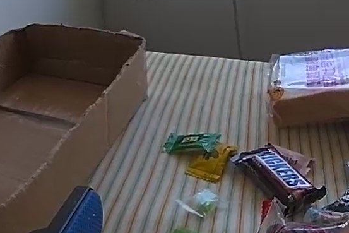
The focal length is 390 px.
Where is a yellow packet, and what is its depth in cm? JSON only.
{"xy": [212, 162], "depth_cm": 30.8}
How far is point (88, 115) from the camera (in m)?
0.259
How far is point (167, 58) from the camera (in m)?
0.470
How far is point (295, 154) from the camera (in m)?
0.321
